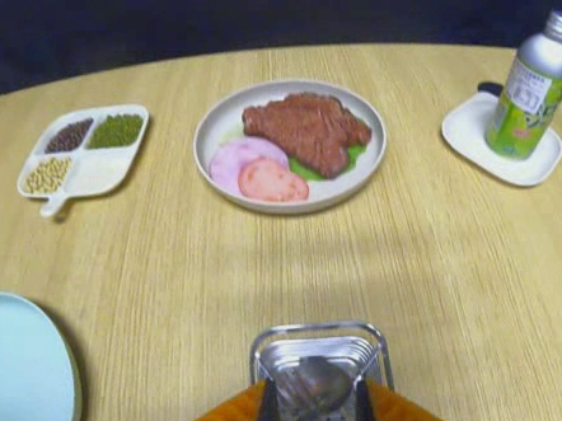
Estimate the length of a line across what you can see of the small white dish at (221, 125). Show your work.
True span ≈ 20.7 cm
Edges: (193, 146), (385, 146)
Span in pixels = 385 - 193 = 192 px
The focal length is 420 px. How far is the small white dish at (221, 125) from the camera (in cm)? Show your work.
Distance from the camera = focal length × true span / span in pixels = 420 × 20.7 / 192 = 45.3 cm
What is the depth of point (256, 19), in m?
0.630
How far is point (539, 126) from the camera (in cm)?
38.7
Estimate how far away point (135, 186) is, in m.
0.430
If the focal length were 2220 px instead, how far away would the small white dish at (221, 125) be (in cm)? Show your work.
Distance from the camera = focal length × true span / span in pixels = 2220 × 20.7 / 192 = 239.3 cm
